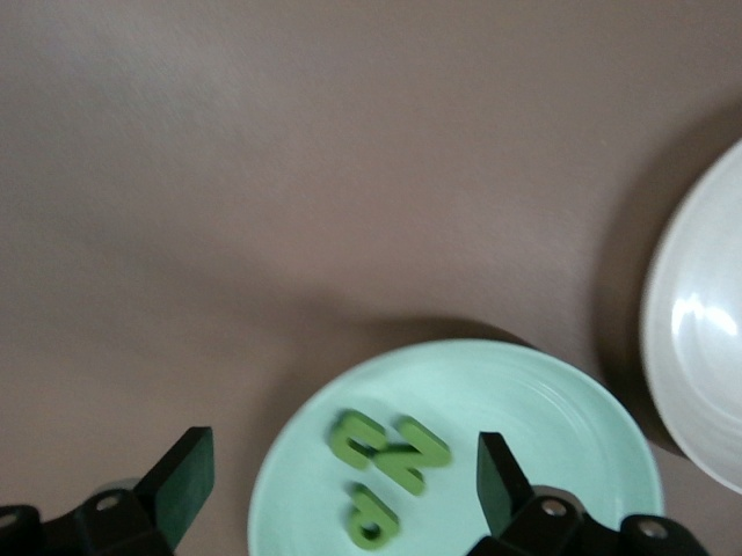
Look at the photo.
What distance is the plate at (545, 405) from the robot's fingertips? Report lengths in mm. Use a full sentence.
From the fingertips, the distance to the plate at (545, 405) comes to 111 mm.
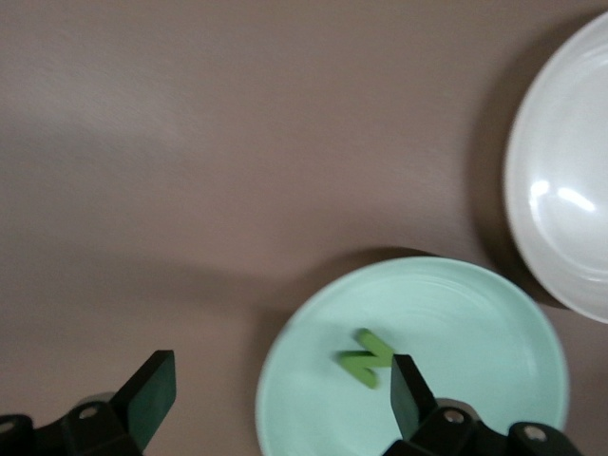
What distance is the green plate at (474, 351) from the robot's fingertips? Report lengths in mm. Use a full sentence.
From the fingertips, the distance to the green plate at (474, 351) comes to 153 mm.
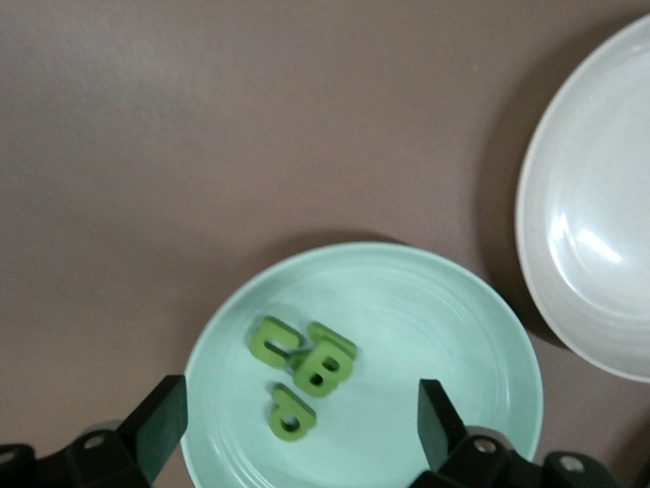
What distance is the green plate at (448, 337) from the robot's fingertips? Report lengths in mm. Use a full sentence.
From the fingertips, the distance to the green plate at (448, 337) comes to 103 mm.
